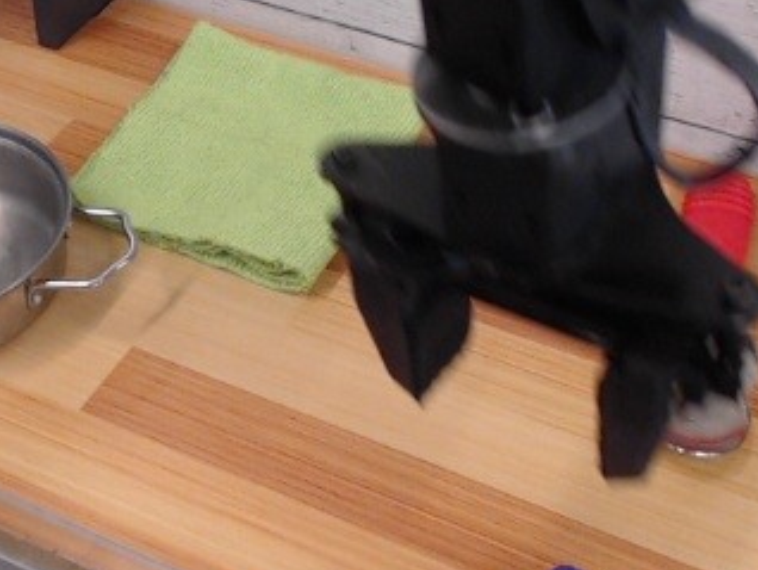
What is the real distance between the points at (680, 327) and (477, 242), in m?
0.045
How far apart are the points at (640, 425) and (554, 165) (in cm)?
7.1
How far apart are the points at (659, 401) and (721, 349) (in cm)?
1.7
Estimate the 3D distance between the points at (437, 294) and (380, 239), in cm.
2.7
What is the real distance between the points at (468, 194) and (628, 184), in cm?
3.9
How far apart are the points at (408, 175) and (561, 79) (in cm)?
6.8
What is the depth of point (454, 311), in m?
0.355
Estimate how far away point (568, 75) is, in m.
0.255
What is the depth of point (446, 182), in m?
0.289
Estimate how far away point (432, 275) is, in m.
0.329
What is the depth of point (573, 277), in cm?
29.3
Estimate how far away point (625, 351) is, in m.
0.301
